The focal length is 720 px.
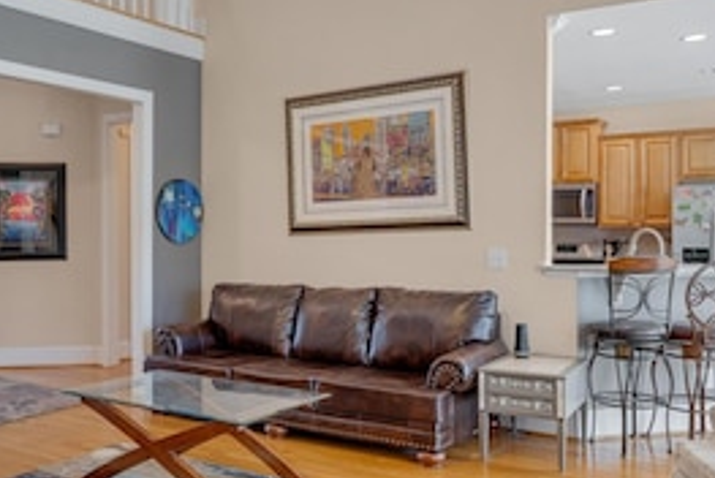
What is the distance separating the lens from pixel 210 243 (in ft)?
19.9

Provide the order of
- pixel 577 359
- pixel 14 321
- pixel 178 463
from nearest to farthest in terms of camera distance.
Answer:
pixel 178 463 → pixel 577 359 → pixel 14 321

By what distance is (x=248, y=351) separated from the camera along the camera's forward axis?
5347 mm

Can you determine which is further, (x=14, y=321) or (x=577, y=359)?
(x=14, y=321)

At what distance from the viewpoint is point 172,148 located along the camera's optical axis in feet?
19.3

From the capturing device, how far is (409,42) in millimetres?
5094

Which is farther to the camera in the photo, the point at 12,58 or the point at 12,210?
the point at 12,210

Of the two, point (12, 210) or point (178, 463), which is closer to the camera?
point (178, 463)

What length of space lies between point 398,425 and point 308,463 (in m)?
0.55

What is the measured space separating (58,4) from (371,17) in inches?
87.3

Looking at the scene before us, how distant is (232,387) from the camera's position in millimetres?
3905

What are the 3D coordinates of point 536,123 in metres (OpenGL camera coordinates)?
(1.14, 0.73, -4.60)

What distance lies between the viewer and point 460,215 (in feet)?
16.1

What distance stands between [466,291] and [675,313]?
144cm

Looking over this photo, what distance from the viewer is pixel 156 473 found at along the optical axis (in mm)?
3758

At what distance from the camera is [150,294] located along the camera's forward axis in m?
5.75

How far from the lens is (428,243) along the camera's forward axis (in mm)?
5059

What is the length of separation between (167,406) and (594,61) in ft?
14.2

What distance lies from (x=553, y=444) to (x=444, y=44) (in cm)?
272

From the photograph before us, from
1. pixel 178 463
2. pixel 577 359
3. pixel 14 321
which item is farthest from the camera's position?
pixel 14 321

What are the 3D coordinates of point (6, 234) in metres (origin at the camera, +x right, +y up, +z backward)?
(-3.48, 0.03, -7.00)

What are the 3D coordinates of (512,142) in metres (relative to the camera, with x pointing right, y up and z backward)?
(1.00, 0.62, -4.68)

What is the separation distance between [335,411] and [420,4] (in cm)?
284
